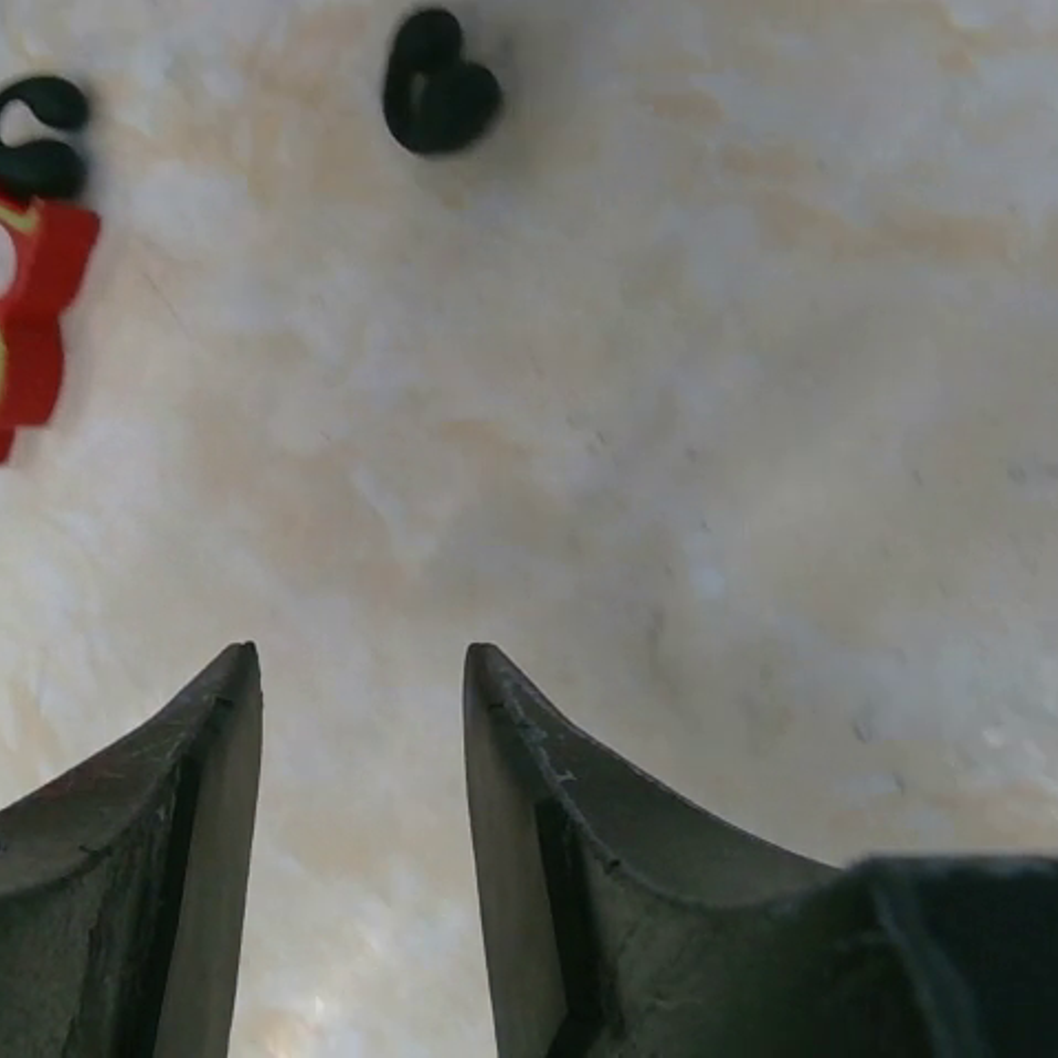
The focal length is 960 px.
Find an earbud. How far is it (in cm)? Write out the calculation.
Location: (438, 87)
Opposite edges: (385, 116), (466, 62)
Apparent size = √((466 - 385)² + (116 - 62)²) = 97 px
Actual size ≈ 1.9 cm
Depth = focal length · actual size / apparent size = 960 · 1.9 / 97 = 18.8 cm
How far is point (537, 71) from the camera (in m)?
0.178
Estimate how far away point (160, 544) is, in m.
0.229
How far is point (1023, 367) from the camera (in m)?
0.152
